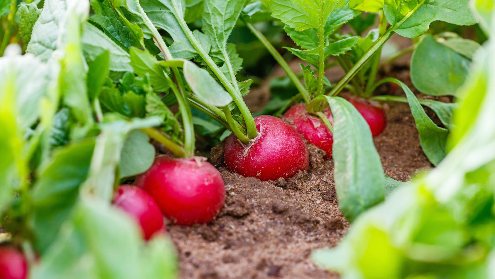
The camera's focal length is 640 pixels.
required jaw opening for the red radish @ (x=185, y=189) = 1.2 inches
the green radish leaf @ (x=354, y=160) / the red radish @ (x=185, y=189) distance = 2.3 inches
measured depth of the red radish @ (x=185, y=189) = 8.6 inches
